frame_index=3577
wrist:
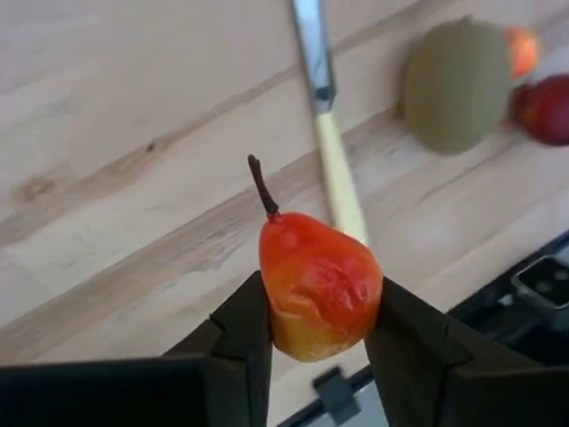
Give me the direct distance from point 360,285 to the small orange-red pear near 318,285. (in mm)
10mm
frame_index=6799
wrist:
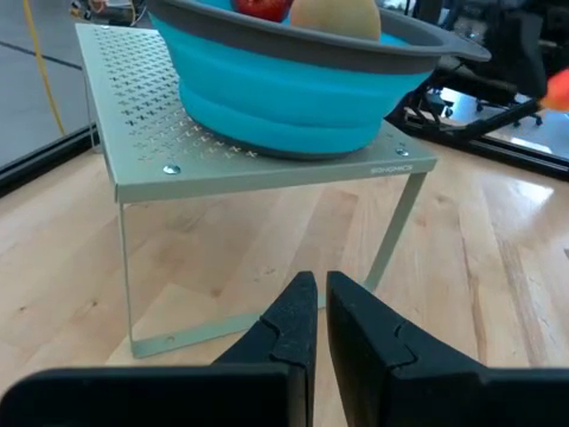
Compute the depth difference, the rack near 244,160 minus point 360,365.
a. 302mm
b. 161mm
b.
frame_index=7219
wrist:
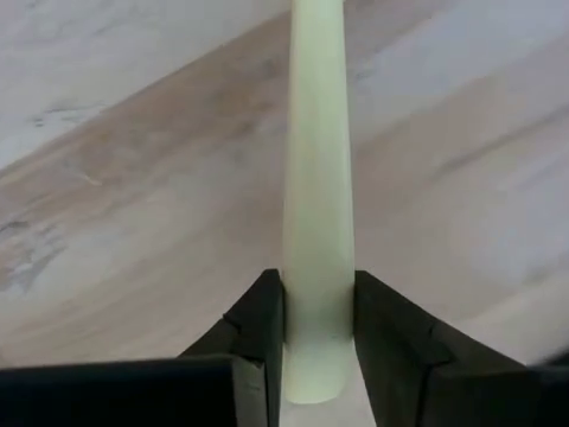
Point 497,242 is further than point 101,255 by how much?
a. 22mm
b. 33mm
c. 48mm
a.
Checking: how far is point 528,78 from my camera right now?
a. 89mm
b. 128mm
b.
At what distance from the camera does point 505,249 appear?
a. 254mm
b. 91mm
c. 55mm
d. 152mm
d.
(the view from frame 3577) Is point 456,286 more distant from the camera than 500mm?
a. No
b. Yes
a.
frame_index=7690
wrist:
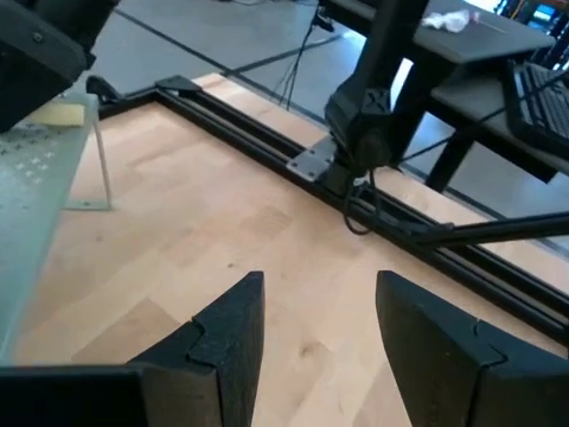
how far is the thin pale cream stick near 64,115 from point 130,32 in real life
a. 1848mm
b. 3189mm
b.
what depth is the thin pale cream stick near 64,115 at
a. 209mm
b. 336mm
b.
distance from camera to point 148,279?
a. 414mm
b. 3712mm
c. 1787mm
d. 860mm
a.
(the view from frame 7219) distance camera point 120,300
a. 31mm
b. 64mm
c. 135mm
c.
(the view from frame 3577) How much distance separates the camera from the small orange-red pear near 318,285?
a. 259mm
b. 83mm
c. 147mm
b.
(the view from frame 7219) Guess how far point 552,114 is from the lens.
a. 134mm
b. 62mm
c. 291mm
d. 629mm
a.
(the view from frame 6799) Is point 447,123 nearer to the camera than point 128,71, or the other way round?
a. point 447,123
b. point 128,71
b.
